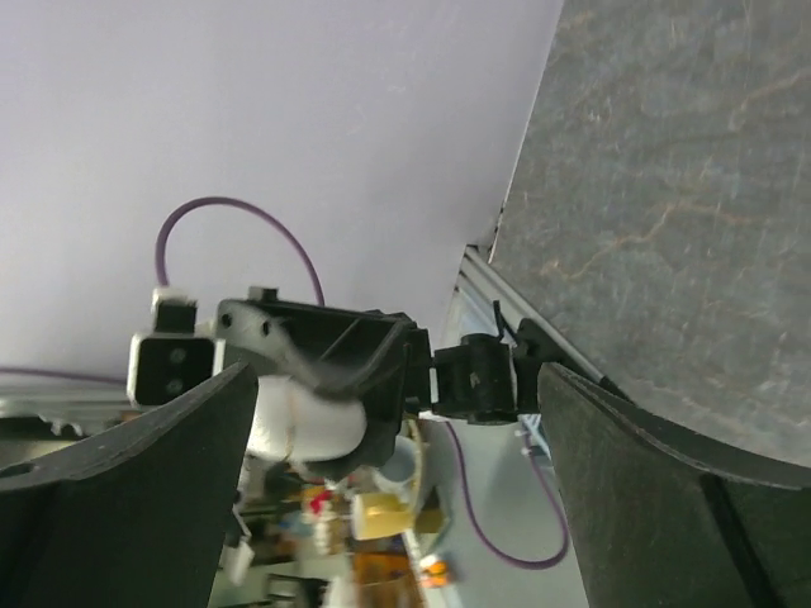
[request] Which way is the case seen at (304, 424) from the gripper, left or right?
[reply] Left.
